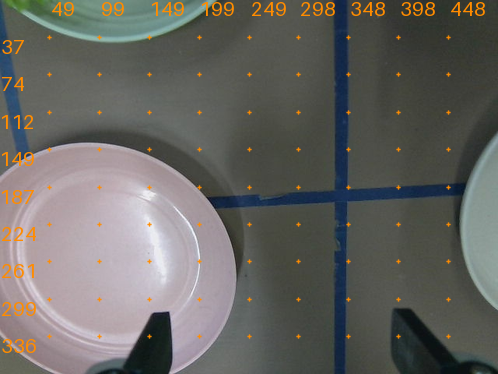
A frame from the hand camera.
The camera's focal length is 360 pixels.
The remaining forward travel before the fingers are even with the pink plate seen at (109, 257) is 12 cm.
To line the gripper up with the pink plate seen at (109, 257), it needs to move 12 cm to the left.
